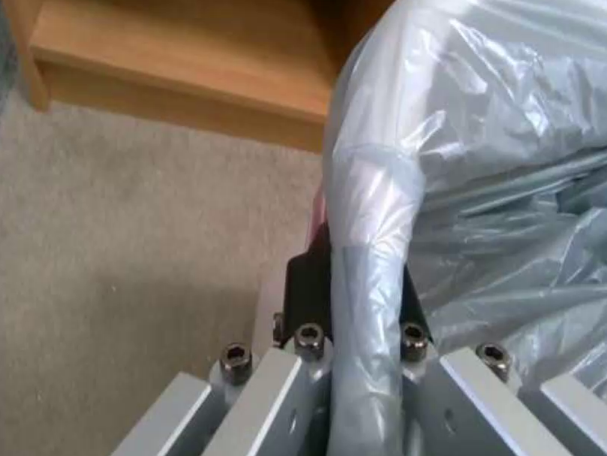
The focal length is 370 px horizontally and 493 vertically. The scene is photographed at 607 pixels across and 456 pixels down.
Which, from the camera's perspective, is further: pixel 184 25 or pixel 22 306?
pixel 184 25

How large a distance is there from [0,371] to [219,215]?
9.25 inches

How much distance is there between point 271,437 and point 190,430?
0.018 metres

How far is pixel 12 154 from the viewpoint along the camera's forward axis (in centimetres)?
39.9

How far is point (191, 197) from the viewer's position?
0.449 metres

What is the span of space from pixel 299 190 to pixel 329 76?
12.6 cm

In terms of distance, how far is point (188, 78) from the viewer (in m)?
0.432

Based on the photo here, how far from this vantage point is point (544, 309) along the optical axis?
0.184 m

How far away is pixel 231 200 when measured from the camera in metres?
0.468

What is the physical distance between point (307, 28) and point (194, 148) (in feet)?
0.697

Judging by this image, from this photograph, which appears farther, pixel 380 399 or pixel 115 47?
pixel 115 47

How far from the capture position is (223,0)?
1.663 feet

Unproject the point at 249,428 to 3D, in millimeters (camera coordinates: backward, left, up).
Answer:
(-72, 11, -30)

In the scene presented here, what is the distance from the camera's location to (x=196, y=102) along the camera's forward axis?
0.461 meters

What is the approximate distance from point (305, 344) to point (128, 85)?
420 mm

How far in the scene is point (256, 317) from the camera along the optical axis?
416mm

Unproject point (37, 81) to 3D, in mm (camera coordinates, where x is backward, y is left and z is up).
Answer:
(-406, 290, 120)

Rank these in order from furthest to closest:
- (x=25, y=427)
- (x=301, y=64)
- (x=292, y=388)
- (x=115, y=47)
1. (x=301, y=64)
2. (x=115, y=47)
3. (x=25, y=427)
4. (x=292, y=388)

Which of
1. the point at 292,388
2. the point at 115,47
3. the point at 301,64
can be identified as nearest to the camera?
the point at 292,388

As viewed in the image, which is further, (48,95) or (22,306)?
(48,95)

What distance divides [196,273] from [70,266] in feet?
0.405

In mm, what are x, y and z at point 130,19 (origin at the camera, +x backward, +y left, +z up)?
(-439, 204, 184)

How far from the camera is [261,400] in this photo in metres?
0.078
